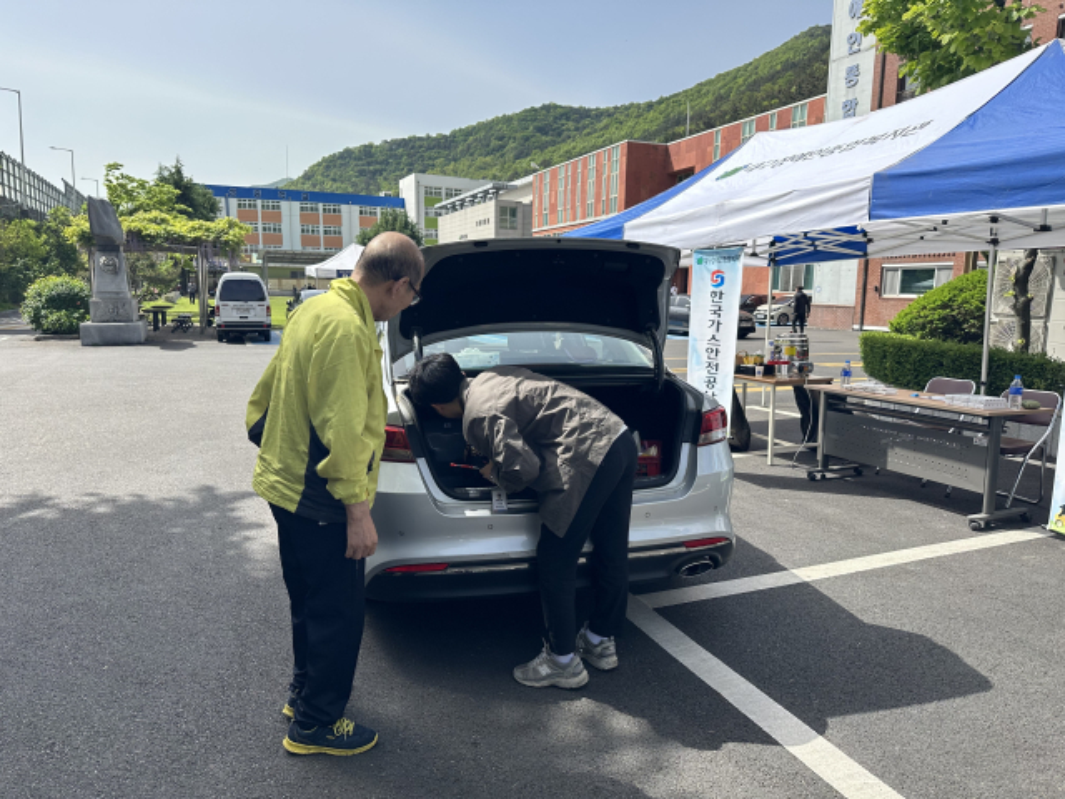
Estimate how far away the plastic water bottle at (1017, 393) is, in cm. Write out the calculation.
Edges: (1017, 374), (1014, 408)
Physical span ~ 27.4 cm
Span in pixels = sqrt((1017 - 1014)**2 + (408 - 374)**2) = 34 px
Focal length ~ 740 px
Depth = focal length * physical span / span in pixels = 740 * 27.4 / 34 = 596.4 cm
